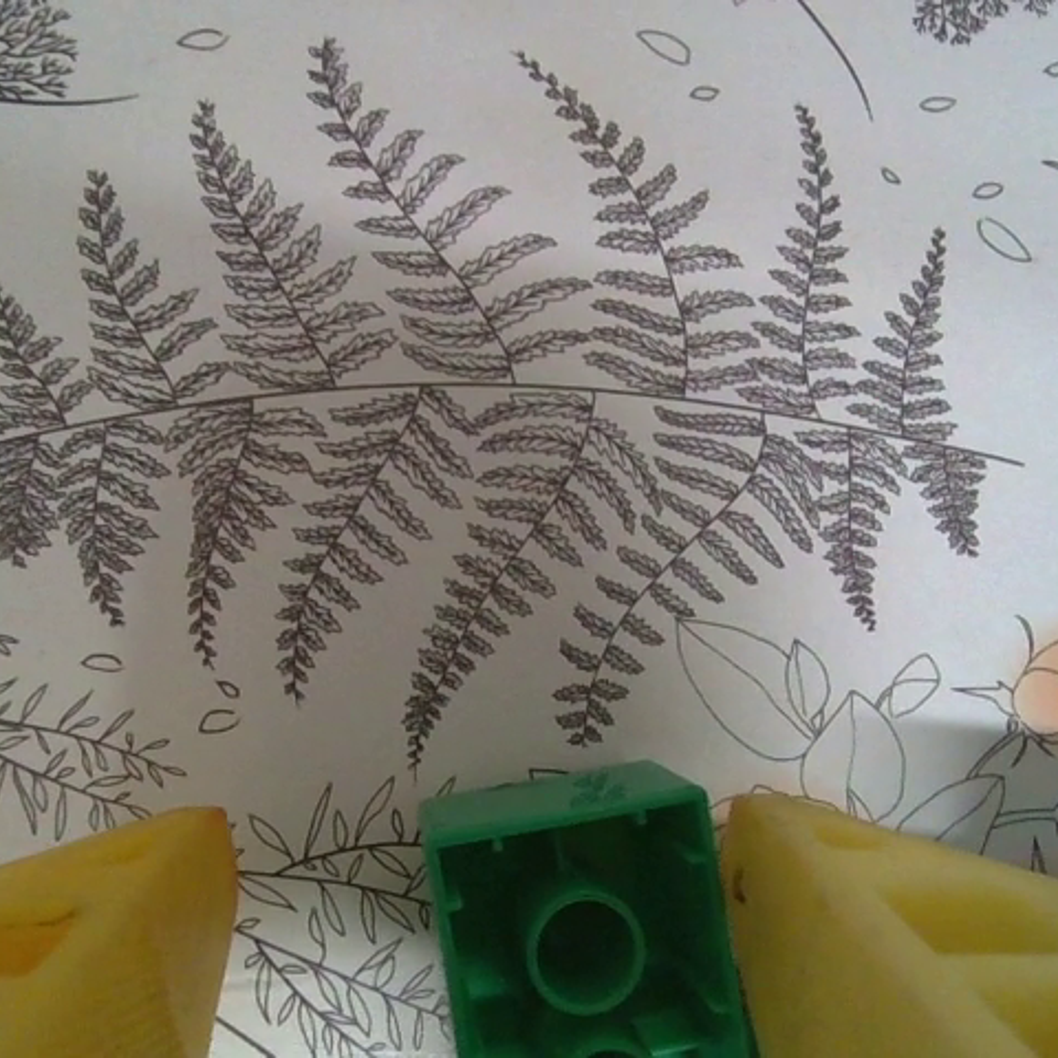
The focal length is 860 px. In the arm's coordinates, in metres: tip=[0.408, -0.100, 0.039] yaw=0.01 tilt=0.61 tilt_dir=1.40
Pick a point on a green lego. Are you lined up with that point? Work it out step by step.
Green lego: at (587, 929)
Where the gripper would land if lowered vertically: (476, 839)
Offset right in the picture: about 0.013 m
Offset up in the picture: about -0.010 m
Picture right, in the arm's axes = (cos(yaw), sin(yaw)) = (cos(0.01), sin(0.01)) = (1.000, 0.010)
Picture up, in the arm's axes = (-sin(yaw), cos(yaw)) = (-0.010, 1.000)
Move = offset right * picture right + offset up * picture up = 0.013 * (1.000, 0.010) + (-0.010) * (-0.010, 1.000) = (0.013, -0.010) m
Target = tip + move = (0.408, -0.100) + (0.013, -0.010) = (0.421, -0.110) m
Length of the move = sqrt(0.013^2 + (-0.010)^2) = 0.016 m
Lined up (within 0.02 m)? 0.016 < 0.02, so yes
